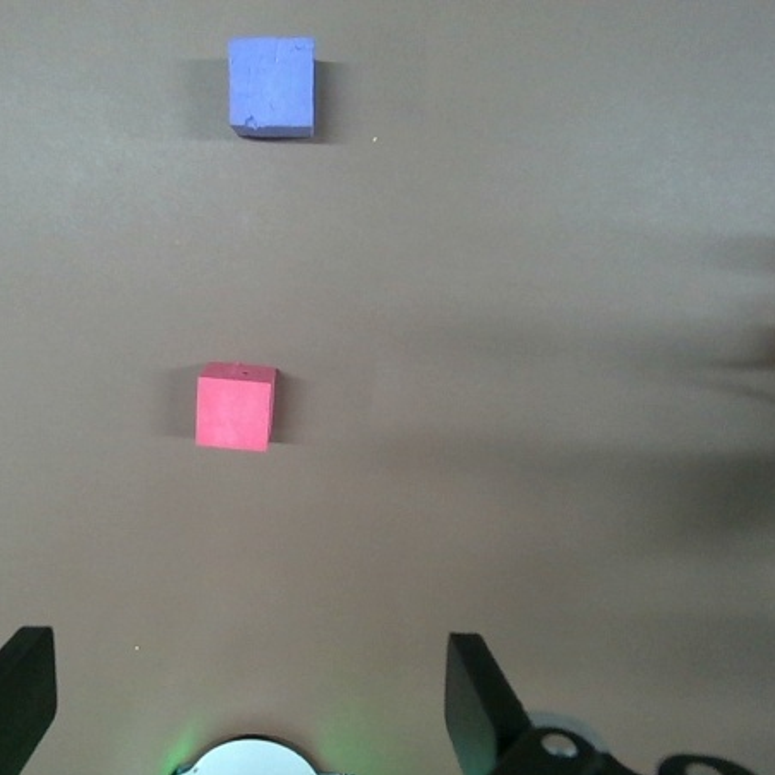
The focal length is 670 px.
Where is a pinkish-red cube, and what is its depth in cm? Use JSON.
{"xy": [232, 390], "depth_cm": 54.0}
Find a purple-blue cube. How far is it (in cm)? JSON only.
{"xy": [271, 69], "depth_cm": 47.3}
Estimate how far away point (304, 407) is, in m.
0.603
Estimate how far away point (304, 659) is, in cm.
67.6
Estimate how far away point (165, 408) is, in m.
0.608
